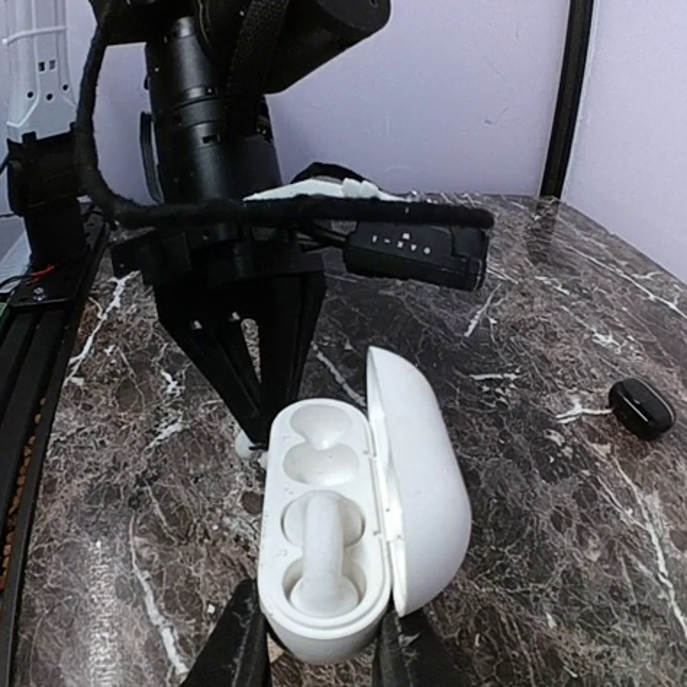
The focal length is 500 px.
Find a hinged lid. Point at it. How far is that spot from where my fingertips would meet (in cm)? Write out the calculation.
Where the fingertips would meet: pixel (320, 601), depth ~ 9.4 cm
Hinged lid: pixel (428, 479), depth ~ 8.3 cm
Ahead = object depth - fingertip depth = 8.3 - 9.4 = -1.1 cm
Right of the fingertips ~ 1.9 cm
Down from the fingertips ~ -3.0 cm
Distance = sqrt(ahead**2 + right**2 + down**2) = sqrt((-1.1)**2 + 1.9**2 + (-3.0)**2) = 3.7 cm
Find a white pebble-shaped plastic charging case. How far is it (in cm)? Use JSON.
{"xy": [305, 500], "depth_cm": 9.3}
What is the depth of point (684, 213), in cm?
53.5
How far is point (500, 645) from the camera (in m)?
0.193
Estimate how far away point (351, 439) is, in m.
0.108
